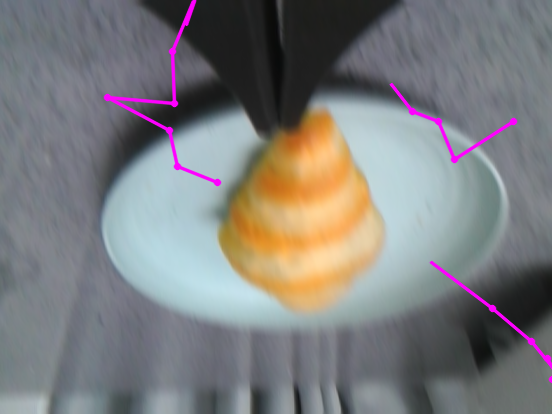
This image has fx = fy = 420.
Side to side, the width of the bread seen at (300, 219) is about 75 millimetres.
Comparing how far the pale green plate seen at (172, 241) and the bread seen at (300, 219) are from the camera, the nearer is the bread.
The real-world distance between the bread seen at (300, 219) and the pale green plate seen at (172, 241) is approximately 101 millimetres.
